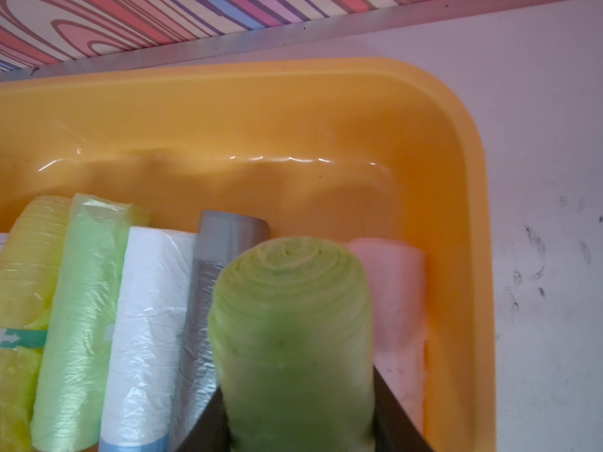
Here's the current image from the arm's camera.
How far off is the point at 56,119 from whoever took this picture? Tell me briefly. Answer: 18.0 centimeters.
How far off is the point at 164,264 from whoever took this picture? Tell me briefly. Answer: 15.5 centimeters.
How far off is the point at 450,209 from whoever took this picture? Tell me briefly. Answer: 11.6 centimeters.
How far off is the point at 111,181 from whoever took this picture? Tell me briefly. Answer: 21.8 centimeters.
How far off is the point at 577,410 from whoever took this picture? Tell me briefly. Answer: 14.8 centimeters.
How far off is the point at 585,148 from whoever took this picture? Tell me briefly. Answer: 16.6 centimeters.
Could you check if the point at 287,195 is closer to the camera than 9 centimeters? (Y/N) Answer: N
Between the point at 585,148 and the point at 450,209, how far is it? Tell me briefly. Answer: ~13.2 centimeters
